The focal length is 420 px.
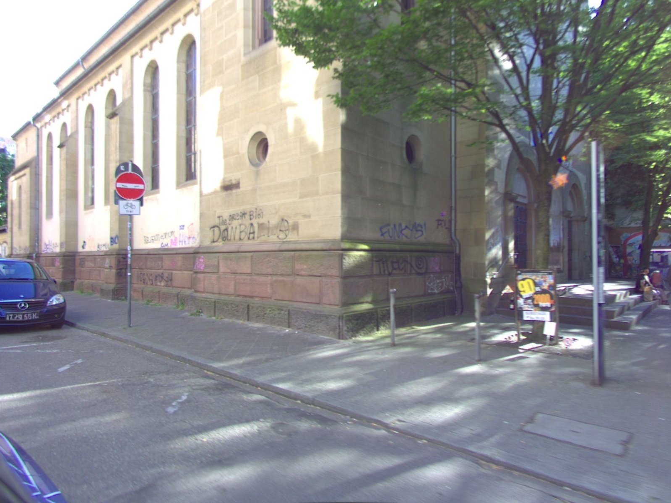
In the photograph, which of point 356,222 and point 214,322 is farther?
point 214,322

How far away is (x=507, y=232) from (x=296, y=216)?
600 cm

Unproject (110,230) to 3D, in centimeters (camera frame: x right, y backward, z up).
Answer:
(-801, -1524, 74)

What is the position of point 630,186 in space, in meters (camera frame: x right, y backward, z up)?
(19.95, -27.61, 4.26)

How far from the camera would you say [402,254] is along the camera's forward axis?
28.9 feet

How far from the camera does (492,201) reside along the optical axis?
10.4 m

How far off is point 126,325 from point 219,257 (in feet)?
8.33

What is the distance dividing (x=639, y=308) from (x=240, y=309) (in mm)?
10123

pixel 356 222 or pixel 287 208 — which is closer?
pixel 356 222

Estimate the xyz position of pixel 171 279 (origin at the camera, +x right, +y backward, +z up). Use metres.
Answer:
(-4.96, -12.84, -0.83)

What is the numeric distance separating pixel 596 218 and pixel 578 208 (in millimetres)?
14635

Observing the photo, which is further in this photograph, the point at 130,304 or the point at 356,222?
the point at 130,304

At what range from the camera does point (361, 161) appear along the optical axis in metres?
8.07

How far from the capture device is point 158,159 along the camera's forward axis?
569 inches

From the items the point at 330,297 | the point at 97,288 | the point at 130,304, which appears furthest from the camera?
the point at 97,288

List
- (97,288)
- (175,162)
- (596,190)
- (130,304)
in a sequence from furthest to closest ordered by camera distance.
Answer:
(97,288), (130,304), (175,162), (596,190)

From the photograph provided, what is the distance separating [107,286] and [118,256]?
1.22 meters

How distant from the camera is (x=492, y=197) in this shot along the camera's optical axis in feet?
34.0

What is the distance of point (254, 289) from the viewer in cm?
916

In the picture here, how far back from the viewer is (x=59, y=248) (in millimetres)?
21155

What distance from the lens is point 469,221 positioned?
10429mm

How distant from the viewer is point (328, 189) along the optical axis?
7.85m

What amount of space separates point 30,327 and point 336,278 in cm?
675
